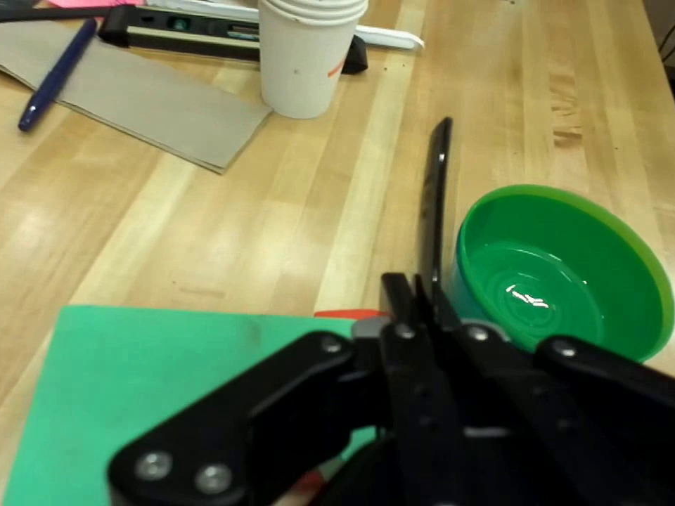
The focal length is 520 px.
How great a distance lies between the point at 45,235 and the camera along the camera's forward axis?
32.0 centimetres

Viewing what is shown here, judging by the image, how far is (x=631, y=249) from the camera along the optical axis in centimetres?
31.7

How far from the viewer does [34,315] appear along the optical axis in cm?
28.8

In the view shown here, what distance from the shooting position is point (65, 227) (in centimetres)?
32.5

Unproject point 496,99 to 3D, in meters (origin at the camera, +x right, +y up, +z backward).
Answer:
(0.148, 0.143, -0.486)

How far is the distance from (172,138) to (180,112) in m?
0.030

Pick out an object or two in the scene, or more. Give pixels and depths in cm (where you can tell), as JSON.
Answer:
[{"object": "green bowl", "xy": [544, 280], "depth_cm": 34.3}, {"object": "brown napkin", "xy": [150, 105], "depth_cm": 40.0}, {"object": "blue pen", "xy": [58, 75], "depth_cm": 39.2}, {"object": "green block", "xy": [150, 372]}]

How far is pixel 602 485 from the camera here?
0.073 m

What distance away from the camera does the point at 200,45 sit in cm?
44.3

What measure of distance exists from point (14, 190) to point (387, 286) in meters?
0.295

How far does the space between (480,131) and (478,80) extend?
0.255 feet

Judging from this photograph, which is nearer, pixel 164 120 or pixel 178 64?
pixel 164 120

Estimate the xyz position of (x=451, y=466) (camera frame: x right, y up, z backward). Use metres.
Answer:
(0.016, -0.031, -0.076)

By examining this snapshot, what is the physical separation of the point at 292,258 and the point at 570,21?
0.479m

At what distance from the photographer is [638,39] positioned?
1.971ft

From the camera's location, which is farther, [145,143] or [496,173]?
[496,173]

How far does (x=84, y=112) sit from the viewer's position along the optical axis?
0.386 meters

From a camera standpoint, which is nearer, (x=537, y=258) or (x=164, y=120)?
(x=537, y=258)
